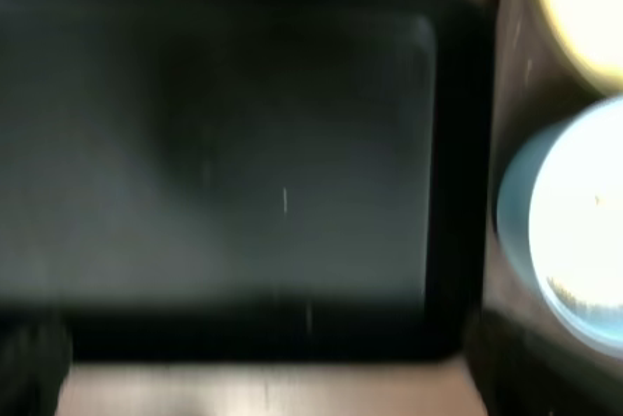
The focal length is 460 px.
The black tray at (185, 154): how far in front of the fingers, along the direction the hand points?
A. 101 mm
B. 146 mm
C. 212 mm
B
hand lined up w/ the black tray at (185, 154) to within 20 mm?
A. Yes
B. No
B
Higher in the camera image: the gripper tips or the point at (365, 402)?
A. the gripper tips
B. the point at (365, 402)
A
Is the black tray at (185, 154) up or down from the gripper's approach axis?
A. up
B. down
B
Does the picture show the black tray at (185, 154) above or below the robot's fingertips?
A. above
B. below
A
